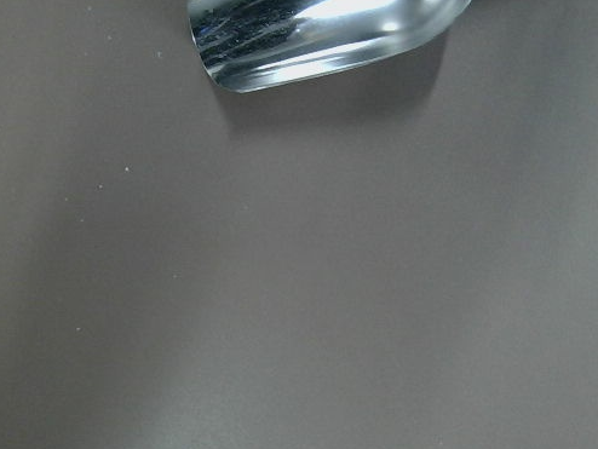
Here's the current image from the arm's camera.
Give the depth of the spot at (x=114, y=65) relative to the camera. In cm, please. Answer in a sentence.
It's roughly 29.1 cm from the lens.
From this vantage point, how far off is the spot at (x=469, y=430)? In cm, please. Tell me briefly.
28.9 cm, roughly.
What depth would a depth sensor at the camera report for the spot at (x=507, y=357)? In cm, please. Tell me briefly.
29.0 cm.
the depth at the spot at (x=464, y=189)? In cm, please. Tell me briefly.
About 29.2 cm.
How far is the spot at (x=372, y=335) from where the picture was taken? In cm, please. Tell me briefly.
Around 29.0 cm.
From the camera's point of view, is the spot at (x=504, y=104) more than 20 cm away? Yes or no?
Yes.
Estimate the distance that separates the spot at (x=469, y=430) and the spot at (x=372, y=335). In cm, please. Tell me briefly.
Roughly 7.0 cm in a straight line.
Measure the spot at (x=562, y=103) to the spot at (x=507, y=357), straight line. In cm, please. Tell me briefly.
~13.6 cm
